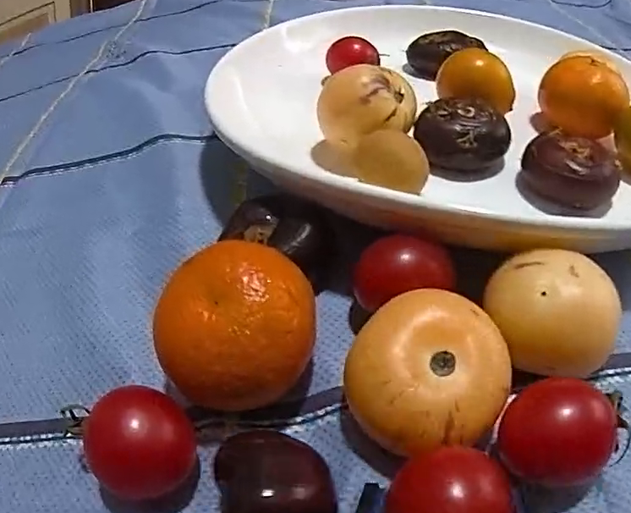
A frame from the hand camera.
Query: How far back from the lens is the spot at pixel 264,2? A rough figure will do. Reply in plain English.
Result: It's 49 centimetres away.
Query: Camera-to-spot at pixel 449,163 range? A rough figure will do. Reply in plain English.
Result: 21 centimetres or so.
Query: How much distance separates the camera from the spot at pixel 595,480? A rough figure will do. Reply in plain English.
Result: 12 centimetres or so.
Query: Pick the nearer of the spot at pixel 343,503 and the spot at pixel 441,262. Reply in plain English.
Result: It looks like the spot at pixel 343,503 is nearer.
